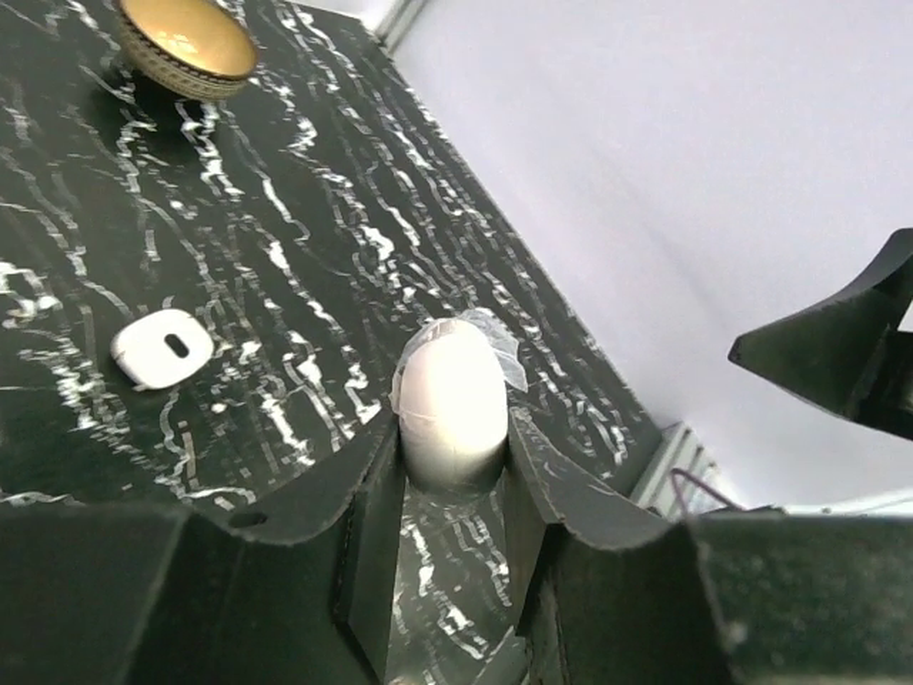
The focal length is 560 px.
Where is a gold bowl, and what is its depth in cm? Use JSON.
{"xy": [186, 43], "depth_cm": 47.0}
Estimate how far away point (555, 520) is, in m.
0.076
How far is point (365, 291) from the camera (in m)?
0.517
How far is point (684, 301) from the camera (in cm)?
74.8
